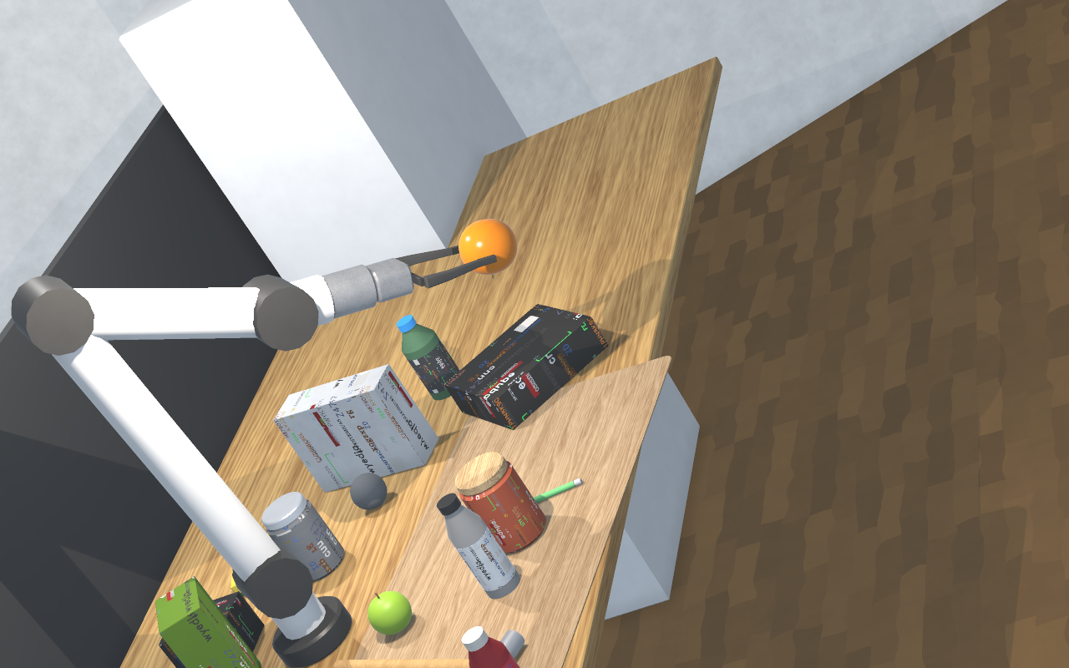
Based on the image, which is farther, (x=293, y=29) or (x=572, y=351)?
(x=293, y=29)

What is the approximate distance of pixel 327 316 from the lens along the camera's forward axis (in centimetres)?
275.5

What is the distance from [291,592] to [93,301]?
495mm

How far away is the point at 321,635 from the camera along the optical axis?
2.824 meters

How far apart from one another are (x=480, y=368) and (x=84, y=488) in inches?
25.67

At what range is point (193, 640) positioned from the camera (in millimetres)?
2773

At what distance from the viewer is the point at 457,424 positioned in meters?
3.217

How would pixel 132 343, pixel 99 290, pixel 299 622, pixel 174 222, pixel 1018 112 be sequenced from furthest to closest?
pixel 1018 112 > pixel 174 222 > pixel 132 343 > pixel 299 622 > pixel 99 290

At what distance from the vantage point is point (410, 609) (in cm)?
277.8

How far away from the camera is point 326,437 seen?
3185 mm

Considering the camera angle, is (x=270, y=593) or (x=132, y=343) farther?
(x=132, y=343)

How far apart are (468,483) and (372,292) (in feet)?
0.958

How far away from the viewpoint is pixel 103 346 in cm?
264.0

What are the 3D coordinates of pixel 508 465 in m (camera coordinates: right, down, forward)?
(-0.036, 0.180, 2.781)

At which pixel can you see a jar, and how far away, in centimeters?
(303, 533), 299.1 centimeters

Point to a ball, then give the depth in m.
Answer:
(368,491), 3.091 m

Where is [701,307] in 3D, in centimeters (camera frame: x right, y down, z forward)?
(42.7, -6.7, 521.4)

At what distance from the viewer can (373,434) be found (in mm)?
3152

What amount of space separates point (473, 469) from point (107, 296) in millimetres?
547
